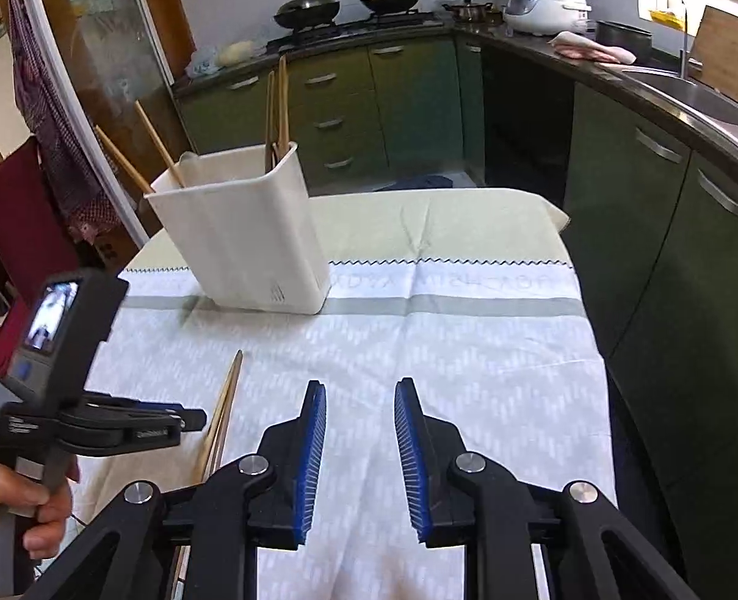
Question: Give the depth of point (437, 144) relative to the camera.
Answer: 177.8 cm.

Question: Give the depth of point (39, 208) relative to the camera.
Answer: 90.0 cm.

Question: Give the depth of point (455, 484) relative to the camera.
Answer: 7.1 cm.

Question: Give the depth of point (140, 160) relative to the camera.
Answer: 111.9 cm.

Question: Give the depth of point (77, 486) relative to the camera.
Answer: 26.0 cm.

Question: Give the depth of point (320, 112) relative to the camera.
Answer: 157.2 cm.

